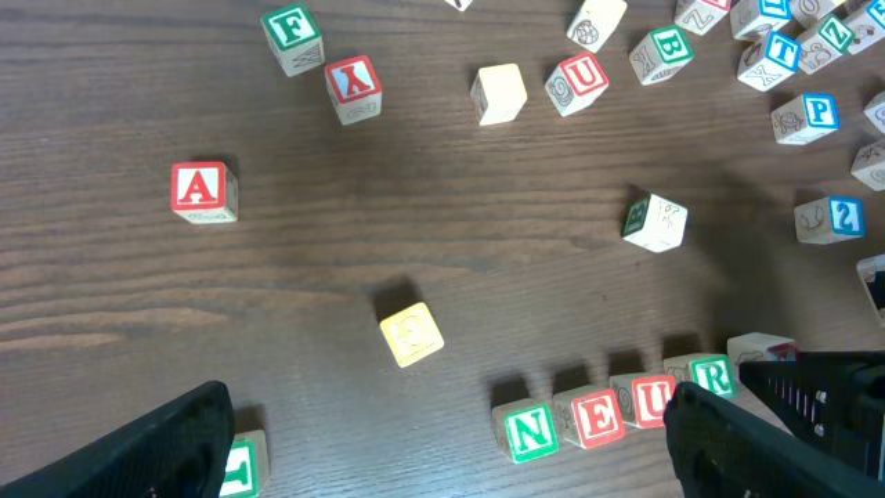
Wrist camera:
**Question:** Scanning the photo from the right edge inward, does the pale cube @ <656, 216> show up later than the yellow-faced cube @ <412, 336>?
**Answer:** no

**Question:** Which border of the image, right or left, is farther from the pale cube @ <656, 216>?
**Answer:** left

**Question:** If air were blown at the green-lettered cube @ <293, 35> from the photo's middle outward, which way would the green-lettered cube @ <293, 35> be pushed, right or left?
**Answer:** left

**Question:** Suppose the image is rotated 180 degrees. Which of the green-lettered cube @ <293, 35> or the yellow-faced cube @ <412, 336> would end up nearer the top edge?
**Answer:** the yellow-faced cube

